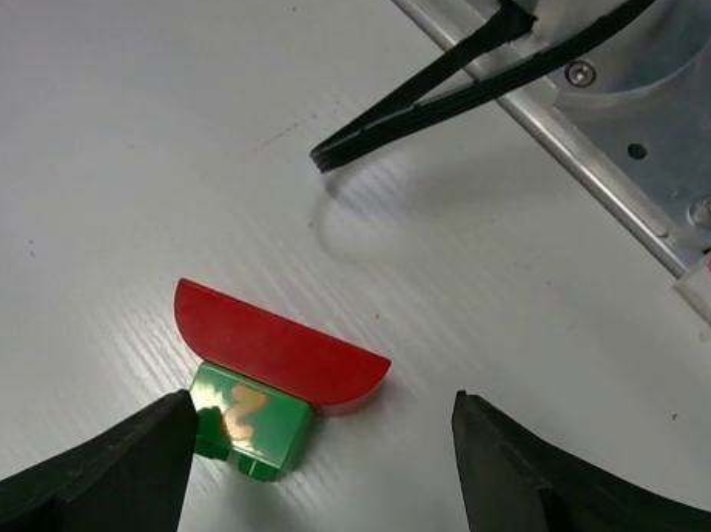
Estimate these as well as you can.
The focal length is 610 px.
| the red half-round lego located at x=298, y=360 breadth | 1.8 cm |
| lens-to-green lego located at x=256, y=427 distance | 15.8 cm |
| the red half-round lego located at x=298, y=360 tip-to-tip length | 5.8 cm |
